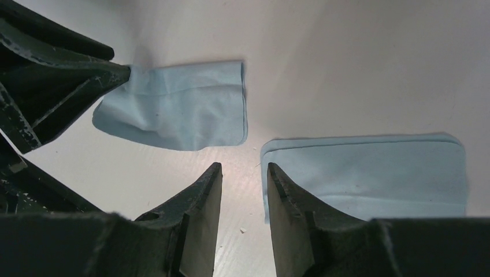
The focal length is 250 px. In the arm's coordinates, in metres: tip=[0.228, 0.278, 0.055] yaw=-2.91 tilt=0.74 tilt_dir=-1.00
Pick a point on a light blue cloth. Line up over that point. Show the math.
Light blue cloth: at (175, 109)
Spot straight below the gripper: (262, 148)
Gap right in the picture ≈ -0.076 m
Gap up in the picture ≈ 0.028 m
Picture right, in the arm's axes = (cos(yaw), sin(yaw)) = (cos(-2.91), sin(-2.91)) = (-0.973, -0.230)
Picture up, in the arm's axes = (-sin(yaw), cos(yaw)) = (0.230, -0.973)
Move = gap right × picture right + gap up × picture up = -0.076 × (-0.973, -0.230) + 0.028 × (0.230, -0.973) = (0.080, -0.010) m
Goal = tip + move = (0.228, 0.278) + (0.080, -0.010) = (0.308, 0.268) m
Distance to move = √(0.080² + (-0.010)²) = 0.081 m
Lined up before the move (within 0.02 m)? 0.081 ≥ 0.02, so no
